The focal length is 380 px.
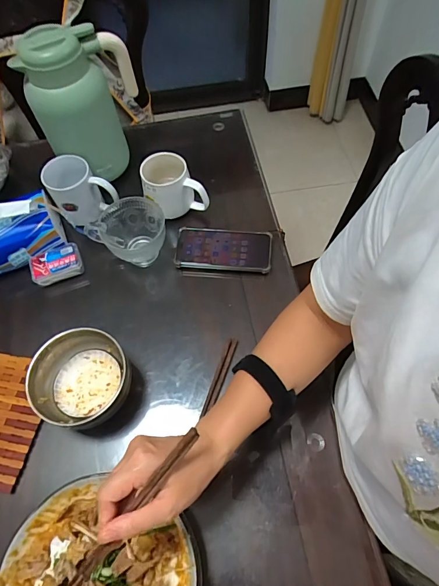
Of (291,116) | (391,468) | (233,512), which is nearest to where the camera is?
(391,468)

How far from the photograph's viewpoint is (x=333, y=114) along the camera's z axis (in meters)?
1.94

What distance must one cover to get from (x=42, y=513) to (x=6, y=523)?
82 millimetres

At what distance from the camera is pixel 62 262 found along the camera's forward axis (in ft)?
2.16

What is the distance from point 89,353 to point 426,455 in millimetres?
445

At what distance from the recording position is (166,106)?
2098 mm

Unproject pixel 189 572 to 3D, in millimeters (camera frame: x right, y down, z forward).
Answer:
(-34, 319, 434)

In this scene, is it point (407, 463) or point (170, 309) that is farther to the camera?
point (170, 309)

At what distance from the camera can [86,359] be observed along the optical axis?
55.5cm

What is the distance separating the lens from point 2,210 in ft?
2.02

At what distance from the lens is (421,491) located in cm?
26.2

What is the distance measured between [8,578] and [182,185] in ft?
1.94

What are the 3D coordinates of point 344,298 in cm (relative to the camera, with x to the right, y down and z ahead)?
(11.9, 0.5, 36.3)

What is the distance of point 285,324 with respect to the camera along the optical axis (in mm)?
424

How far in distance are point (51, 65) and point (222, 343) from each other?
1.672ft

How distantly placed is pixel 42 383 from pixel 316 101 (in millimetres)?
1921

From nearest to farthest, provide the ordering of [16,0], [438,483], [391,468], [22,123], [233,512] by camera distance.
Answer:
[438,483], [391,468], [233,512], [16,0], [22,123]

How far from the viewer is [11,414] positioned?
1.844 feet

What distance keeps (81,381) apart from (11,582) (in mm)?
235

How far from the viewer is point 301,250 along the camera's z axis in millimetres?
1750

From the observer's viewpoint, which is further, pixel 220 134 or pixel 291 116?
pixel 291 116

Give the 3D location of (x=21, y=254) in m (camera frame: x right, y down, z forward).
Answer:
(-0.342, -0.067, 0.657)

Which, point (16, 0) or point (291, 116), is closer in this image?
point (16, 0)
